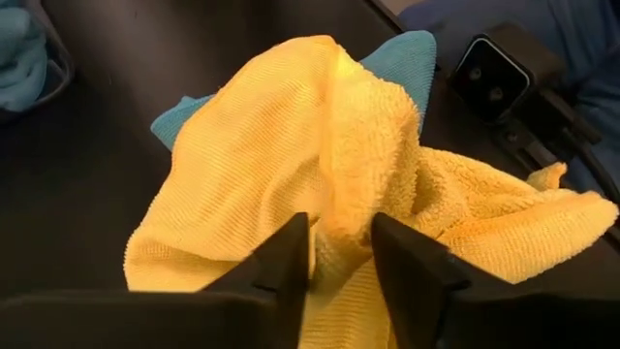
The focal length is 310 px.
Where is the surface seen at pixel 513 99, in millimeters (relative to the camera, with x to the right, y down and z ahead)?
(114, -44, 176)

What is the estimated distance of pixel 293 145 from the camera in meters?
0.155

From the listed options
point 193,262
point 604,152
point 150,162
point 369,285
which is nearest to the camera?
point 369,285

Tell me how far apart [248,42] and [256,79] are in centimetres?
8.6

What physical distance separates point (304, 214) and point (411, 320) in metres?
0.044

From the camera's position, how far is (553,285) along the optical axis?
0.535 ft

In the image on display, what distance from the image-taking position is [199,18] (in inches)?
10.55

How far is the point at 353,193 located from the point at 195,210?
8.1cm

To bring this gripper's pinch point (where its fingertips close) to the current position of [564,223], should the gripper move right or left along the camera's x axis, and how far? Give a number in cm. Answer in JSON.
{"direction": "right", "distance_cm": 9.3}

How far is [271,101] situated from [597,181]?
0.189 metres

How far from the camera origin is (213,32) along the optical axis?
258 millimetres

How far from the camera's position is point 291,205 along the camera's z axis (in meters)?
0.140

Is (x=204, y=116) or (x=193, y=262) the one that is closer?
(x=193, y=262)

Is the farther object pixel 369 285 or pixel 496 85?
pixel 496 85

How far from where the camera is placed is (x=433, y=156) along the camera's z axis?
14.7 centimetres

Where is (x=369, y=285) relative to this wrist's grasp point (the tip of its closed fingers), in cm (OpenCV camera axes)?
(1.0, 1.9, 0.2)

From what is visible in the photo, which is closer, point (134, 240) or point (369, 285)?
point (369, 285)

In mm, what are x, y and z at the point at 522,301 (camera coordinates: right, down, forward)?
(27, 16, 40)

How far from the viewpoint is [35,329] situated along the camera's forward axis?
0.116ft

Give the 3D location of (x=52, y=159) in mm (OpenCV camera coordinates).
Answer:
(-175, -12, 209)

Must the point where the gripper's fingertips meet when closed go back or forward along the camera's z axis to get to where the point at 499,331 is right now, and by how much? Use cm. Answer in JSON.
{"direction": "back", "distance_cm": 6.5}

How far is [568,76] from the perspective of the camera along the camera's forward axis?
565 millimetres

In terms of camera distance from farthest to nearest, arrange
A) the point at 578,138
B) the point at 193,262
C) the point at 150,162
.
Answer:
1. the point at 150,162
2. the point at 578,138
3. the point at 193,262

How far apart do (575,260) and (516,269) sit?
0.265 ft

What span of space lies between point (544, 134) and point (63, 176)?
0.300 m

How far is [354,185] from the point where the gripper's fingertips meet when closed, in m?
0.017

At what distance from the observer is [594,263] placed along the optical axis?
6.58 inches
